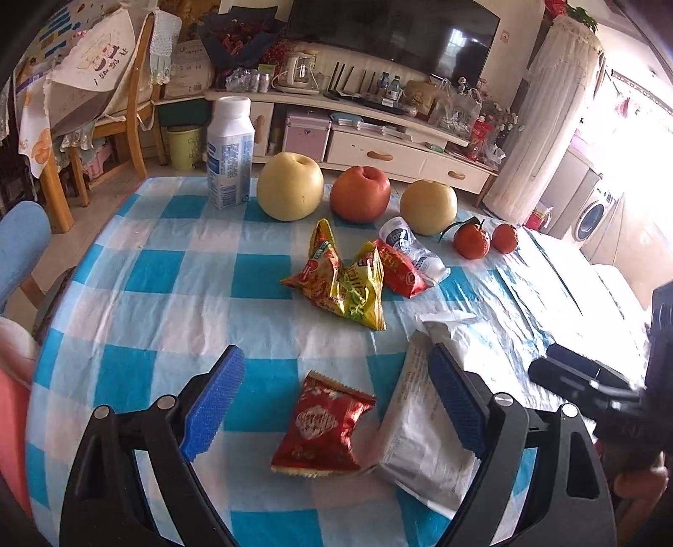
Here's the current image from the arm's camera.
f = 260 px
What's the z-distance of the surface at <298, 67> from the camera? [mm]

911 millimeters from the camera.

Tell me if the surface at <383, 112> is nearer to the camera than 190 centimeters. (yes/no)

Yes

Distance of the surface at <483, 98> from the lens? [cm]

About 123.3 centimeters from the camera.

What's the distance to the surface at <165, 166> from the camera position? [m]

Roughly 1.138 meters from the viewpoint.

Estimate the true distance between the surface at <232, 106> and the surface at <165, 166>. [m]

It comes to 1.363 meters.

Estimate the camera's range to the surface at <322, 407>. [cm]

It's about 14.7 centimeters away.

